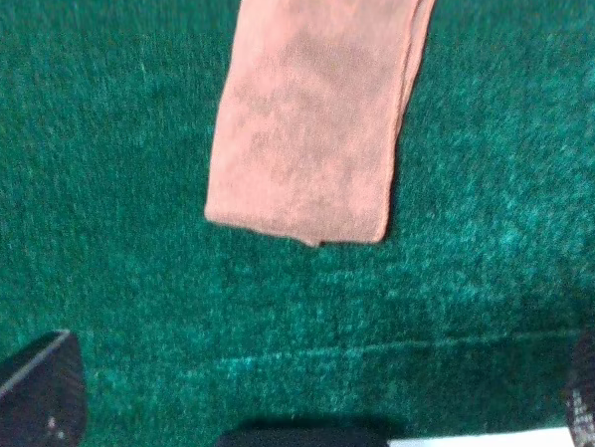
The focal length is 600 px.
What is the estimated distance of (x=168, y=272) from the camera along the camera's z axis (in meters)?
0.338

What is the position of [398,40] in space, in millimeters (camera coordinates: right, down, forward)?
(51, -93, 307)

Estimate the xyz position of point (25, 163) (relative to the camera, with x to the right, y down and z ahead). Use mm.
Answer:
(-146, -32, 329)

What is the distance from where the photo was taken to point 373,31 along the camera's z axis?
0.301m

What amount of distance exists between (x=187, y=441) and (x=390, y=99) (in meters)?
0.224

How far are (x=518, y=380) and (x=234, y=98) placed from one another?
8.92 inches

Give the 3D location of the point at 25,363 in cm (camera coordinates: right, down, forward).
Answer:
(-4.6, 2.4, 10.5)

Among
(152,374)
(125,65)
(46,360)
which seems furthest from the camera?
(152,374)

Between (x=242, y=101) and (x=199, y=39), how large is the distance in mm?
50

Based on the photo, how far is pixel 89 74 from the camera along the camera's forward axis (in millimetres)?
324

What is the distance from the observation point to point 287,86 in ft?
0.969

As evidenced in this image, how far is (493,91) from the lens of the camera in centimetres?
33.0

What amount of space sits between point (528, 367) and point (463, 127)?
0.470 ft

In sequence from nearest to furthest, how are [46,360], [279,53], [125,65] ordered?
[46,360]
[279,53]
[125,65]

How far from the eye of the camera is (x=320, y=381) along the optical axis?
348mm

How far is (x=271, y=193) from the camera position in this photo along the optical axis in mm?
293

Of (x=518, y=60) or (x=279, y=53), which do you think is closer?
(x=279, y=53)

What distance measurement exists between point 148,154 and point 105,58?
0.179 feet

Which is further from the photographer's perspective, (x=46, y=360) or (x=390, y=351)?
(x=390, y=351)

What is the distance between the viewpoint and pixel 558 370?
1.148 feet

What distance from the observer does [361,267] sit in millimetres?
340

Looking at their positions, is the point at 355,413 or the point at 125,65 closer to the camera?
the point at 125,65

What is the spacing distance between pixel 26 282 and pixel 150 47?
0.145m
